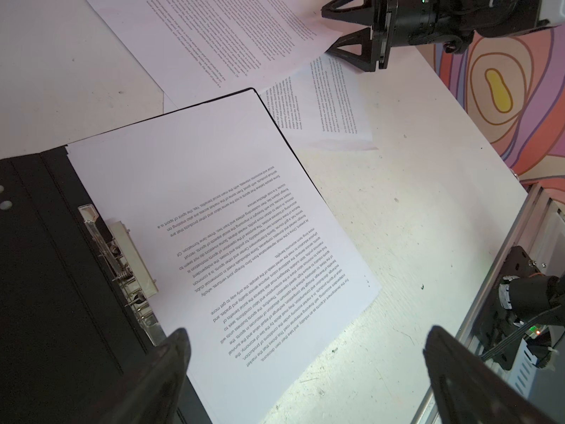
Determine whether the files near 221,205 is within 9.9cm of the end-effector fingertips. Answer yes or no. No.
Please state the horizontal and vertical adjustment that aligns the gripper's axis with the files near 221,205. 9.3cm to the left, then 3.0cm down.
